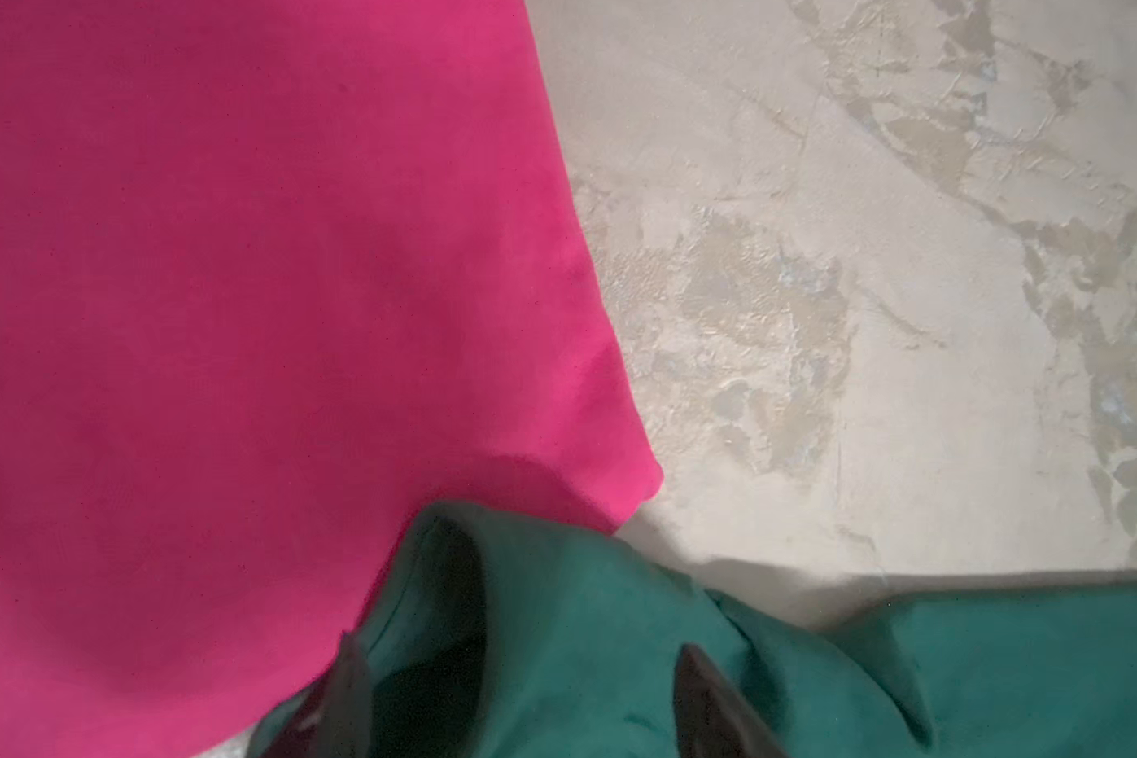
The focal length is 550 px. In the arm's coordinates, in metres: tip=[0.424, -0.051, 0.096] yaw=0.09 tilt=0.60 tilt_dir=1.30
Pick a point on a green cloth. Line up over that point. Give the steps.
Green cloth: at (1047, 724)
Where the gripper would land: (476, 593)
Offset right in the picture ~ 0.235 m
Offset up in the picture ~ -0.075 m
Picture right, in the arm's axes = (cos(yaw), sin(yaw)) = (cos(0.09), sin(0.09)) = (0.996, 0.090)
Picture up, in the arm's axes = (-sin(yaw), cos(yaw)) = (-0.090, 0.996)
Move = offset right * picture right + offset up * picture up = 0.235 * (0.996, 0.090) + (-0.075) * (-0.090, 0.996) = (0.241, -0.054) m
Target = tip + move = (0.424, -0.051) + (0.241, -0.054) = (0.665, -0.105) m
Distance to move = sqrt(0.241**2 + (-0.054)**2) = 0.247 m
Lined up before the move (within 0.02 m)? 0.247 >= 0.02, so no
